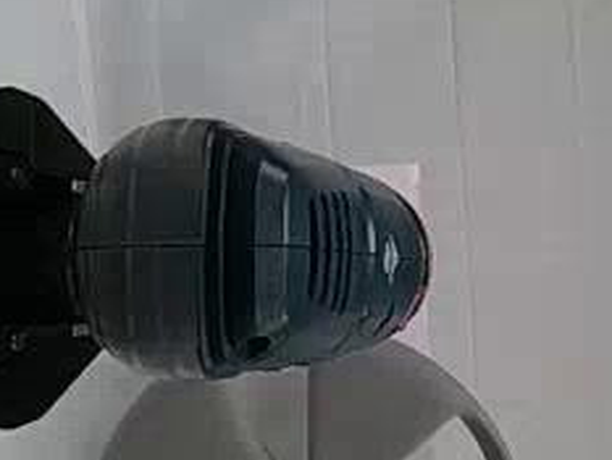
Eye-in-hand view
Input: Report the depth value at the surface at <484, 211>.
Output: 102.2 centimetres
Input: Identify whichever of the surface at <500, 327> and the surface at <48, 22> lies farther from the camera.
Output: the surface at <500, 327>
Input: how far between the surface at <48, 22> and the surface at <261, 67>
Output: 32.7 centimetres
Input: Depth order question: does the surface at <27, 435> come after the surface at <261, 67> going away from the camera? Write 1 for yes and 0 for no.
Output: 0
Input: Say the depth of the surface at <447, 101>.
Output: 101.2 centimetres
